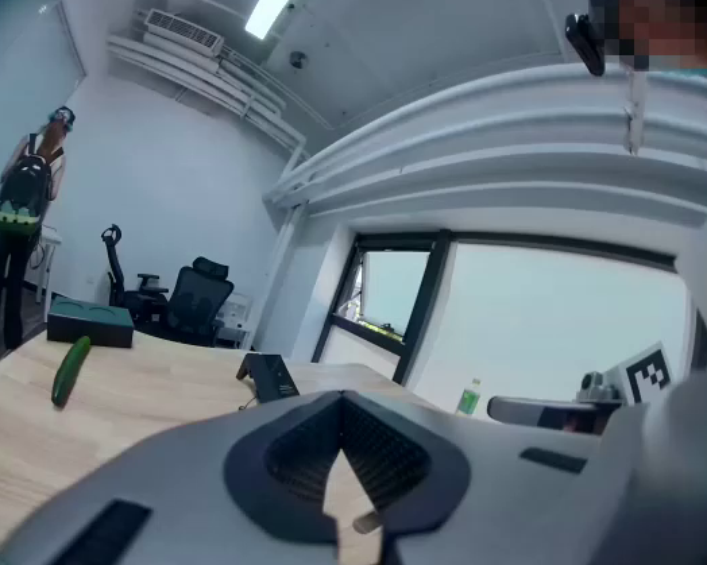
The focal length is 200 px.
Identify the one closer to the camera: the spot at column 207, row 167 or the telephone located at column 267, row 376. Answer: the telephone located at column 267, row 376
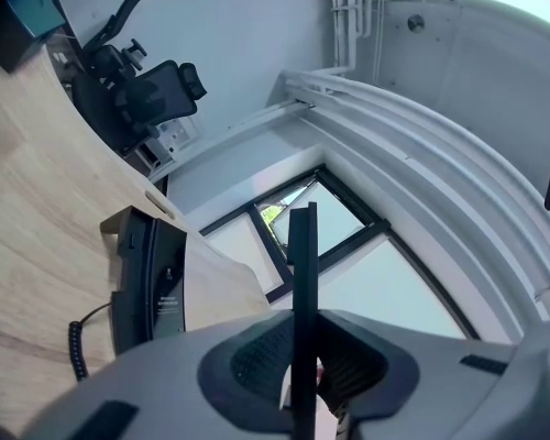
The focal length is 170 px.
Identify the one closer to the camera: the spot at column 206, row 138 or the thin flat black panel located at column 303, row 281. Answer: the thin flat black panel located at column 303, row 281
